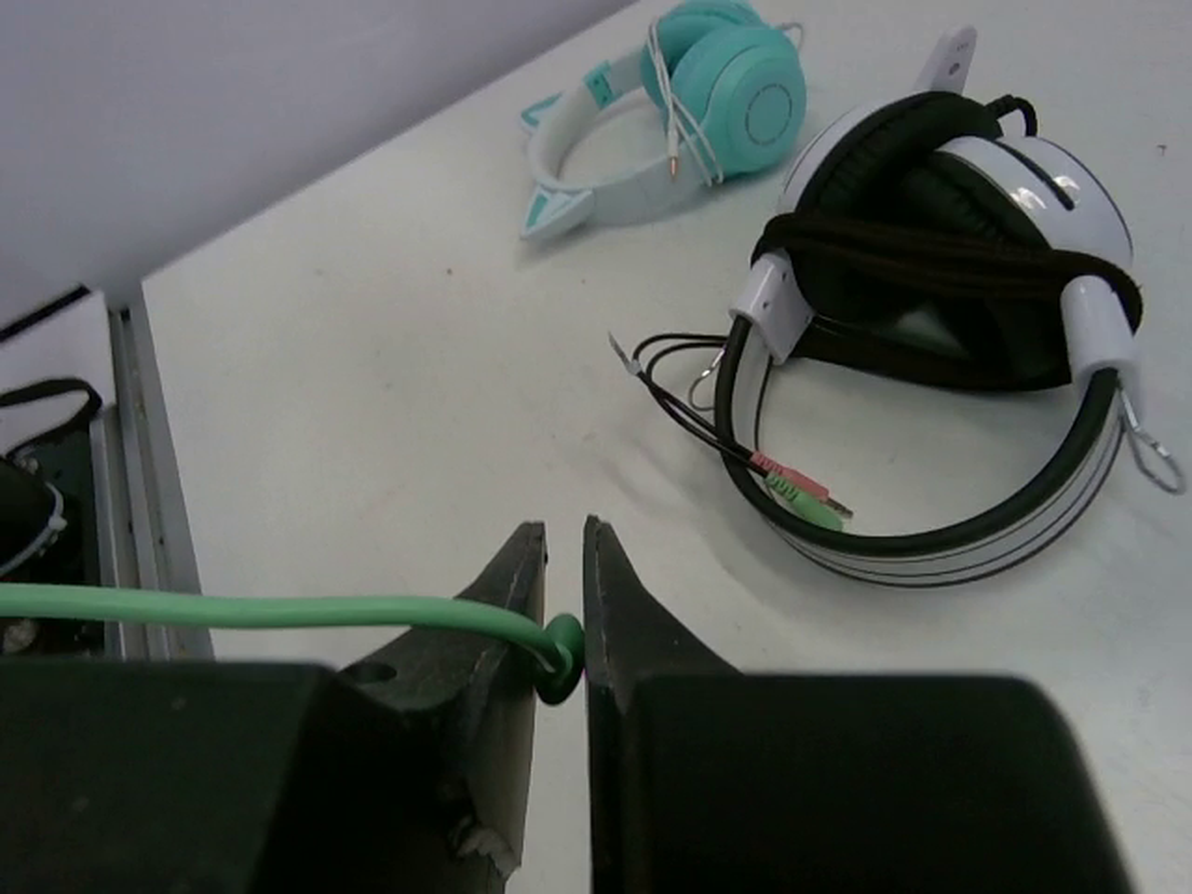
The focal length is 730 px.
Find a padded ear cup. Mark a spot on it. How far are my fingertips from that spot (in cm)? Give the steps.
Where the fingertips would meet: at (565, 539), depth ≈ 14.9 cm
Padded ear cup: at (738, 79), depth ≈ 40.4 cm
Forward = object depth - fingertip depth = 40.4 - 14.9 = 25.5 cm
Right of the fingertips ≈ 8.5 cm
Down from the fingertips ≈ -22.8 cm
Distance = sqrt(forward^2 + right^2 + down^2) = sqrt(25.5^2 + 8.5^2 + (-22.8)^2) = 35.2 cm
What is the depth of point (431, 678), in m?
0.071
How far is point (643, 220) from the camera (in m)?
0.462
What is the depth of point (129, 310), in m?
0.628
